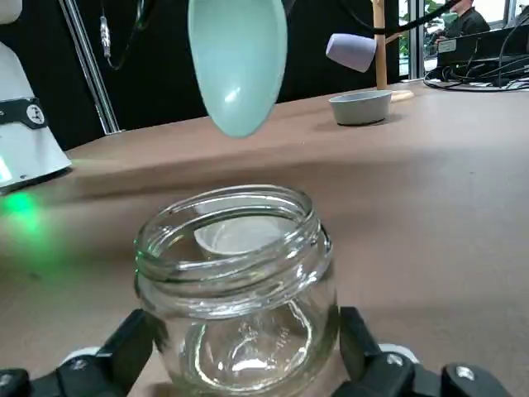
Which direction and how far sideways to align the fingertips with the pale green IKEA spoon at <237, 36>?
2.0 cm left
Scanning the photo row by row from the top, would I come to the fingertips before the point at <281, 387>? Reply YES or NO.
YES
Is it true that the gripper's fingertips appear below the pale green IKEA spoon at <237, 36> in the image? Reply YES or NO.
YES
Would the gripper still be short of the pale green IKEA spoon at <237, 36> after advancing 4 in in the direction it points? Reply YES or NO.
YES
